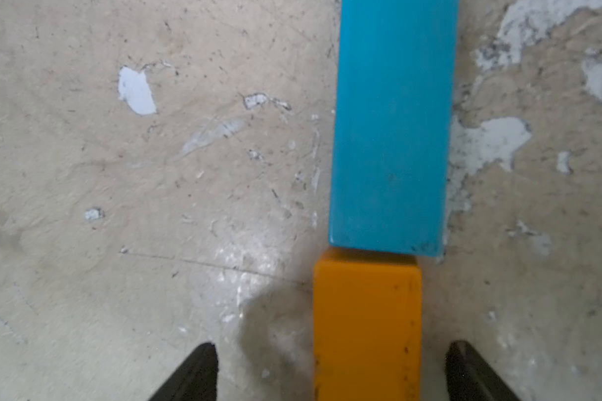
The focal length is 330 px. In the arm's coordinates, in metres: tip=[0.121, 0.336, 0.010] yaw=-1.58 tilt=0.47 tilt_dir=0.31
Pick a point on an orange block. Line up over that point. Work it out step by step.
Orange block: pixel (367, 365)
Where the gripper would land: (332, 362)
Error right in the picture ≈ 0.011 m
Error up in the picture ≈ 0.003 m
Picture right, in the arm's axes = (cos(yaw), sin(yaw)) = (cos(-1.58), sin(-1.58)) = (-0.009, -1.000)
Picture up, in the arm's axes = (-sin(yaw), cos(yaw)) = (1.000, -0.009)
Move = error right × picture right + error up × picture up = 0.011 × (-0.009, -1.000) + 0.003 × (1.000, -0.009) = (0.003, -0.011) m
Goal = tip + move = (0.121, 0.336) + (0.003, -0.011) = (0.124, 0.325) m
Length of the move = √(0.003² + (-0.011)²) = 0.011 m
Lined up before moving (within 0.02 m)? 0.011 < 0.02, so yes
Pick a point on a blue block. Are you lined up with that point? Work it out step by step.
Blue block: pixel (394, 81)
Where the gripper would land: (332, 362)
Error right in the picture ≈ 0.017 m
Error up in the picture ≈ 0.072 m
Picture right, in the arm's axes = (cos(yaw), sin(yaw)) = (cos(-1.58), sin(-1.58)) = (-0.009, -1.000)
Picture up, in the arm's axes = (-sin(yaw), cos(yaw)) = (1.000, -0.009)
Move = error right × picture right + error up × picture up = 0.017 × (-0.009, -1.000) + 0.072 × (1.000, -0.009) = (0.072, -0.018) m
Goal = tip + move = (0.121, 0.336) + (0.072, -0.018) = (0.193, 0.318) m
Length of the move = √(0.072² + (-0.018)²) = 0.074 m
Lined up (within 0.02 m)? 0.074 ≥ 0.02, so no
